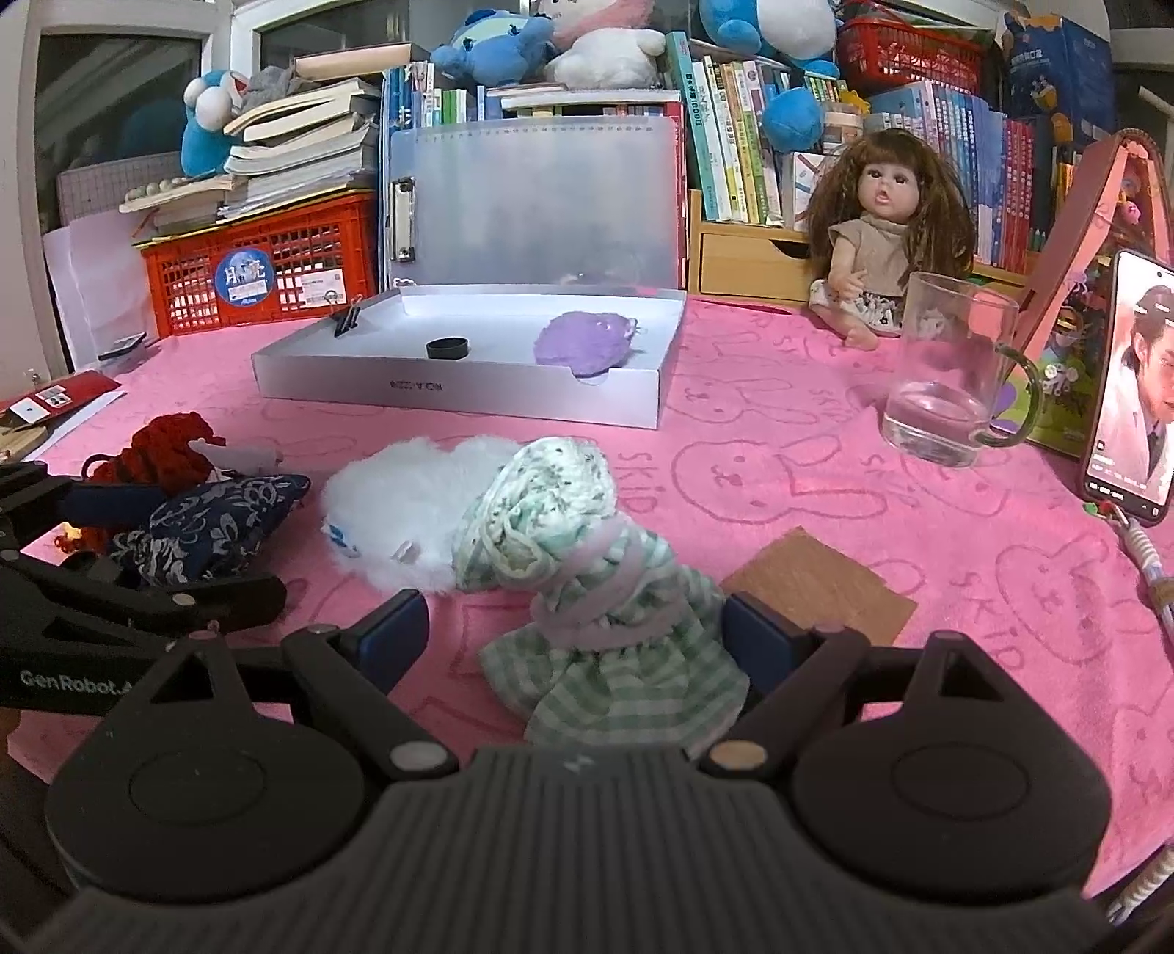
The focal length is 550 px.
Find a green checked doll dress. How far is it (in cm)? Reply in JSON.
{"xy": [617, 657], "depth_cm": 12.9}
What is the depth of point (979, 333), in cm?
23.5
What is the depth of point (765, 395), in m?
0.359
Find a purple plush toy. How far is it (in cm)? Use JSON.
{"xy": [588, 343], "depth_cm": 36.7}
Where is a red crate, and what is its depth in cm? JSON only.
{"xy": [332, 233], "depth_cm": 56.3}
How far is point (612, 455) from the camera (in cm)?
28.5
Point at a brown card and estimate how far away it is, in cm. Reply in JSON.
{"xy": [800, 577], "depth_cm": 20.1}
